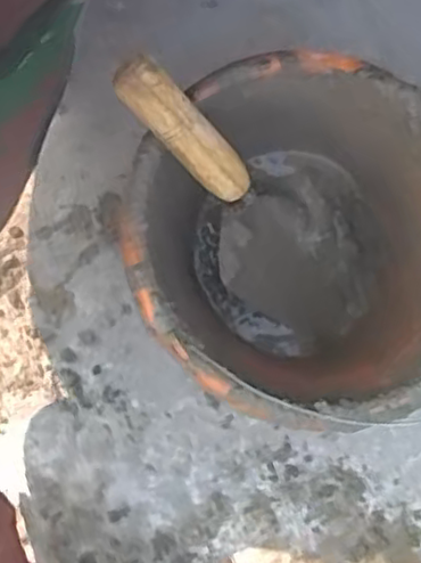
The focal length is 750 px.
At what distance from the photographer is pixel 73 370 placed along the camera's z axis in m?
0.678

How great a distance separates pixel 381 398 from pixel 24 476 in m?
0.333

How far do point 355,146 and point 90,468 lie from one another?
356 mm

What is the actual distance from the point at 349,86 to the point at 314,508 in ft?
1.174

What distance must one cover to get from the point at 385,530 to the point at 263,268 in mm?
250

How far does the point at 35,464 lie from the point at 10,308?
0.139m

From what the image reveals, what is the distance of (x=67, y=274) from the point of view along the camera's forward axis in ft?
2.252

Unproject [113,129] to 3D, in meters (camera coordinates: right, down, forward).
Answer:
(-0.090, -0.141, 0.689)

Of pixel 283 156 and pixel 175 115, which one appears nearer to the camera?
pixel 175 115

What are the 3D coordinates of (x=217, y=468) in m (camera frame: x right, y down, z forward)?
(0.006, 0.162, 0.670)

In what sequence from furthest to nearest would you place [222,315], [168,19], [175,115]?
1. [168,19]
2. [222,315]
3. [175,115]

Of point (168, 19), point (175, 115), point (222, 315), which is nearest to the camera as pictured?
point (175, 115)

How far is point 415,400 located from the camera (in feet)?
1.657

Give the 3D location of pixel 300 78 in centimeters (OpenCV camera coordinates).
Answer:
(6.5, -14.5, 53.5)

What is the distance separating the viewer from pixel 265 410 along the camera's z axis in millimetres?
505

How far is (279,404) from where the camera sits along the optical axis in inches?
19.63

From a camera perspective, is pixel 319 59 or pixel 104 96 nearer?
pixel 319 59

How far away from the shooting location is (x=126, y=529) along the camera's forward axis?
0.665 meters

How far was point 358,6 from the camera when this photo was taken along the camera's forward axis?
700 mm

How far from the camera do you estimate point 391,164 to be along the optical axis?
55.9 centimetres

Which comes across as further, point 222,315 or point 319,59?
point 222,315

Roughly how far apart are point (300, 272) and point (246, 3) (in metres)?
0.267

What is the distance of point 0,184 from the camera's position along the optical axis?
0.426 meters
